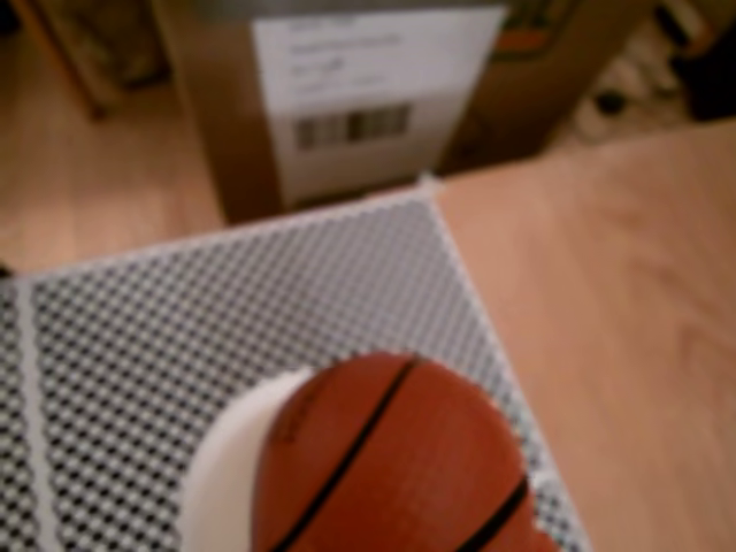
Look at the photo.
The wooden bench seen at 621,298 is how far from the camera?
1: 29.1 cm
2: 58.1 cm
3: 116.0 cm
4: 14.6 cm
1
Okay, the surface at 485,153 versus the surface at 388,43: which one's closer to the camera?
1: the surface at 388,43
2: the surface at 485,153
1
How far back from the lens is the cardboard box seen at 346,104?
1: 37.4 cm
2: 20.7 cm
1
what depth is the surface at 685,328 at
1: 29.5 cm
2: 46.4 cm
1
